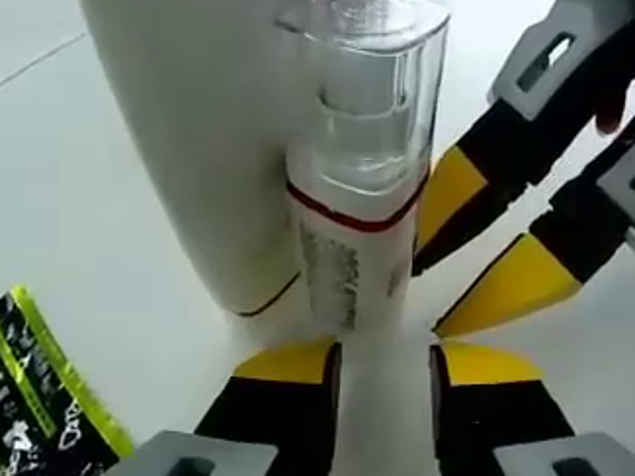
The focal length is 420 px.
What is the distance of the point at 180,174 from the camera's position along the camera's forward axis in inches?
3.37

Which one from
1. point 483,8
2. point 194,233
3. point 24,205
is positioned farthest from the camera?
point 483,8

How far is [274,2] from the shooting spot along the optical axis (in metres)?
0.074

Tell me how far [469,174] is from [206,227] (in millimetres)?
83

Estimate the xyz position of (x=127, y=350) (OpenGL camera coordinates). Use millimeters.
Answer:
(-79, -49, -156)

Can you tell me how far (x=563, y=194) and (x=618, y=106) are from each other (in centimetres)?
5.8

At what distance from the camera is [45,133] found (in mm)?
252

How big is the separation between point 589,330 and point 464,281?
61 mm

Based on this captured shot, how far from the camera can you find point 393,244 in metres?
0.097

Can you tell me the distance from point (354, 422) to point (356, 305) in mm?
51

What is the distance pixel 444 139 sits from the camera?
231 millimetres

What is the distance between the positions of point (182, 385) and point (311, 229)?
0.093m

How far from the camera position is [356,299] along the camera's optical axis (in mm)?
114

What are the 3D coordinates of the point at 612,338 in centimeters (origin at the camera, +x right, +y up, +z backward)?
(12.4, -5.1, -14.3)

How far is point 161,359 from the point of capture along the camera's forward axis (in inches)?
6.05

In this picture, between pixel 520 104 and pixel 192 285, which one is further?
pixel 192 285

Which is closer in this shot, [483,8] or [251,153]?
[251,153]

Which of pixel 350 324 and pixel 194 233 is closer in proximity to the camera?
pixel 194 233

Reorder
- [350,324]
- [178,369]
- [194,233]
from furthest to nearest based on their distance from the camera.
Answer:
[178,369], [350,324], [194,233]

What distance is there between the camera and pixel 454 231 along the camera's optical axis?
13.3cm

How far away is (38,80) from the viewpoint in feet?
1.006

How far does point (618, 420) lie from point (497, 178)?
0.112 metres

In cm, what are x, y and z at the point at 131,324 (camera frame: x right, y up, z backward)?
(-8.0, -4.0, -16.4)
